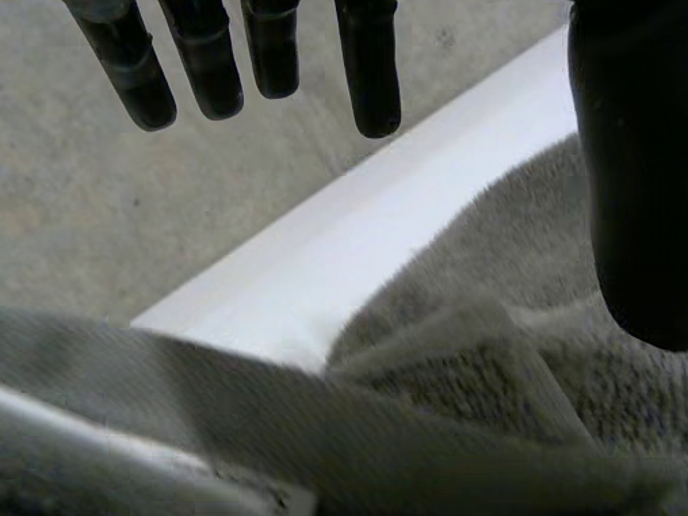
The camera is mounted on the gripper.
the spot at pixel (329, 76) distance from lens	61 cm.
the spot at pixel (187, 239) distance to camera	58 cm.
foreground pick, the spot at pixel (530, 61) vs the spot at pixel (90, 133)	The spot at pixel (90, 133).
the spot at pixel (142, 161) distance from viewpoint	56 cm.
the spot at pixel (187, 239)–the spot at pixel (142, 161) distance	9 cm.
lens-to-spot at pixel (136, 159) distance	55 cm.
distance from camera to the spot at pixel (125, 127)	55 cm.
